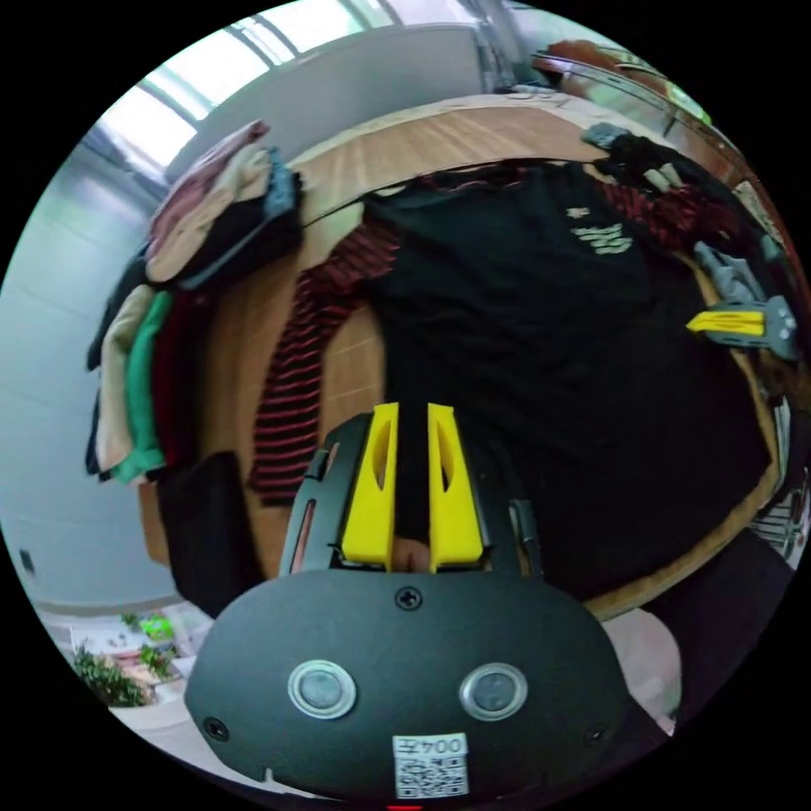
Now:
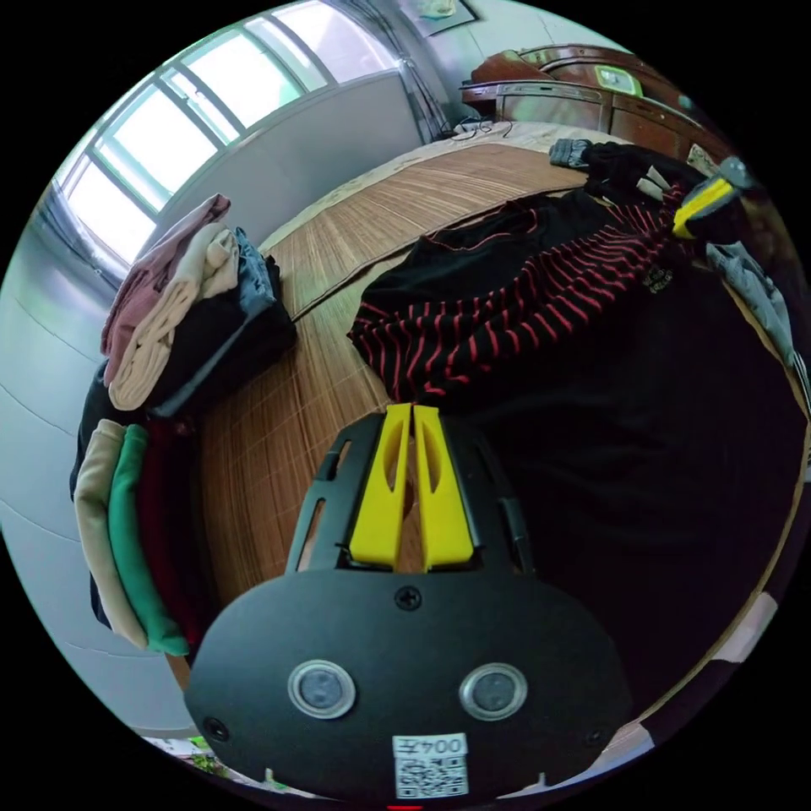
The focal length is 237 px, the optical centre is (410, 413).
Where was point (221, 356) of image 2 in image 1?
[242, 245]
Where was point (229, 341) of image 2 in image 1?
[250, 234]
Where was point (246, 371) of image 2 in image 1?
[259, 259]
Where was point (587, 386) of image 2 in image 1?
[485, 294]
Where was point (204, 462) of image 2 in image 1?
[211, 329]
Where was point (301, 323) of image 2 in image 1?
[309, 229]
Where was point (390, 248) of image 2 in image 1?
[393, 180]
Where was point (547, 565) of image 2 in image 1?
[410, 405]
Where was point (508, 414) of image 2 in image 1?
[416, 300]
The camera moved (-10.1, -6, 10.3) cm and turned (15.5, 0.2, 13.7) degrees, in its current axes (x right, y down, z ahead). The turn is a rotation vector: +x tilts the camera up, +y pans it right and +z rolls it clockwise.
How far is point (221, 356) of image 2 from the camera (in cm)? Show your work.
In image 1: (242, 245)
Lens distortion: too large to triangulate
Depth by eye ≈ 29.3 cm
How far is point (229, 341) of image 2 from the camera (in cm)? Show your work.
In image 1: (250, 234)
Lens distortion: too large to triangulate
Depth by eye ≈ 28.2 cm
